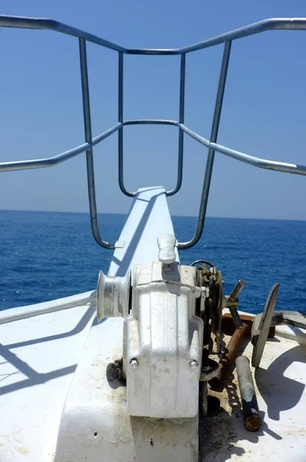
Prompt: Need depth of the white winch housing at pixel x=163, y=343 from the camera.
Response: around 1.78 meters

Prompt: How far is the white winch housing at pixel x=163, y=343 located from the rusty metal shaft at pixel x=247, y=395?
Response: around 0.45 meters

Prompt: Which of the rusty metal shaft at pixel x=247, y=395 and the curved metal railing tube at pixel x=89, y=151 is the camera farther from?
Response: the curved metal railing tube

Prompt: From the camera, how far is point x=98, y=374?
Response: around 2.05 meters

Prompt: What's the distance from my viewpoint to point x=72, y=306?
Response: around 3.00 meters

Prompt: From the camera's point of view, is point x=108, y=292 more than 4 meters away? Answer yes or no.
Response: no

Prompt: Point x=297, y=337 is how far from the camera?
Response: around 2.64 meters

